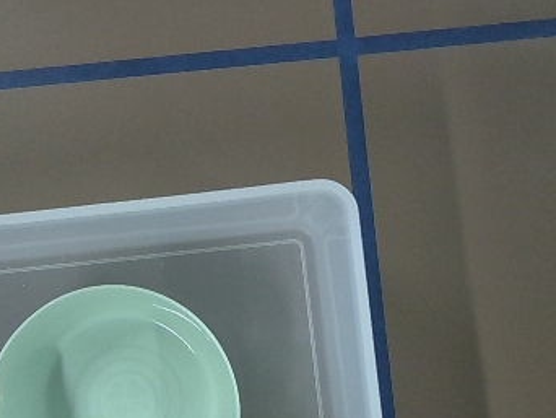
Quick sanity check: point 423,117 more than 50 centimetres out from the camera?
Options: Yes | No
No
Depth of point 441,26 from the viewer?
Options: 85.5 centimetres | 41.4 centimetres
41.4 centimetres
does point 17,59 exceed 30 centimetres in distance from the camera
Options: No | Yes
Yes
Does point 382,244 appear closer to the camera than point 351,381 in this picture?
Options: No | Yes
No
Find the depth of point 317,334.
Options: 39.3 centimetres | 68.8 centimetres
39.3 centimetres
